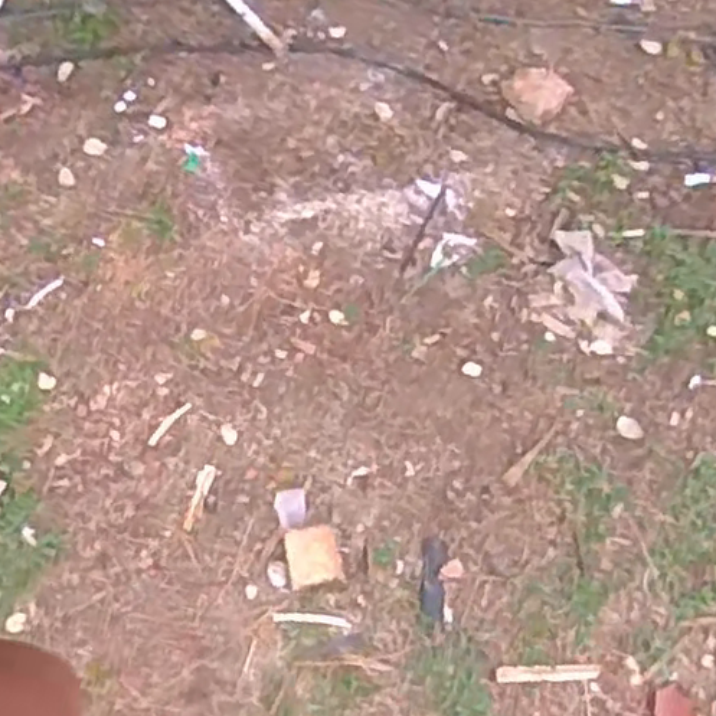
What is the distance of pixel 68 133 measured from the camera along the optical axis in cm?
163.0

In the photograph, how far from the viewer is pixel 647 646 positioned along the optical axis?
130.7cm

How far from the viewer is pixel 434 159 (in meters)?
1.617

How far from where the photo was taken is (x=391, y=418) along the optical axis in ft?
4.720

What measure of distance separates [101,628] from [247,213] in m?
0.689

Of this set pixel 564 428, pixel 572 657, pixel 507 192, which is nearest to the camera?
pixel 572 657

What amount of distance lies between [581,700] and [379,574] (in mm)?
326

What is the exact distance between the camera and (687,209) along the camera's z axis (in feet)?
5.321

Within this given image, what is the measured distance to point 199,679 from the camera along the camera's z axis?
127.6 cm

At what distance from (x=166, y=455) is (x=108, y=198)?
0.456 m

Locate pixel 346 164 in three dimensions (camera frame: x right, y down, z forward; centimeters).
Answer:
(-1.9, -32.2, 160.1)

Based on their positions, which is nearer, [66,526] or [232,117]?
[66,526]

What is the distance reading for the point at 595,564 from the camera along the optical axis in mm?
1349

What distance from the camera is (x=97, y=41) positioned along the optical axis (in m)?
1.695

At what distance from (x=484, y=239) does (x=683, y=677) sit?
2.436ft

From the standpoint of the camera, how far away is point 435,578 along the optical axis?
1.336 metres

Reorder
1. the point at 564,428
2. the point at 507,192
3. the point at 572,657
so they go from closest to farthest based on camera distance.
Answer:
1. the point at 572,657
2. the point at 564,428
3. the point at 507,192

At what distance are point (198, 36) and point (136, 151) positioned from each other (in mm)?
254

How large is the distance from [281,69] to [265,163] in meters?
0.188

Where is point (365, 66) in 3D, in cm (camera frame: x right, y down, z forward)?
(1.3, -50.8, 168.5)

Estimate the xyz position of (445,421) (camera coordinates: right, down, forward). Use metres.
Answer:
(0.134, 0.097, 1.435)

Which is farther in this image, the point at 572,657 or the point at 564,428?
the point at 564,428
